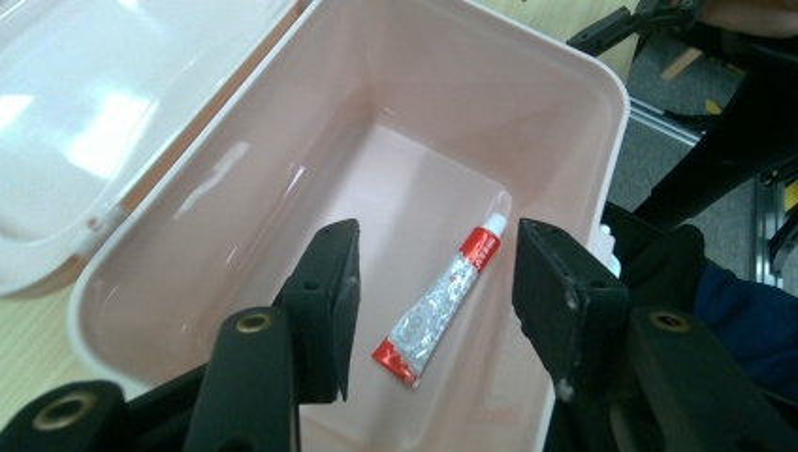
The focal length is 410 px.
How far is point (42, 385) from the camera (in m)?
0.221
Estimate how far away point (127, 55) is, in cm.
30.5
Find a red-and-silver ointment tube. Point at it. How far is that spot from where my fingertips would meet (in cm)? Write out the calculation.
Where the fingertips would meet: pixel (433, 253), depth ≈ 11.4 cm
Red-and-silver ointment tube: pixel (403, 353), depth ≈ 25.5 cm
Forward = object depth - fingertip depth = 25.5 - 11.4 = 14.1 cm
Right of the fingertips ≈ -0.7 cm
Down from the fingertips ≈ 7.1 cm
Total distance = sqrt(forward^2 + right^2 + down^2) = sqrt(14.1^2 + (-0.7)^2 + 7.1^2) = 15.8 cm
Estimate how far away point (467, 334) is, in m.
0.271
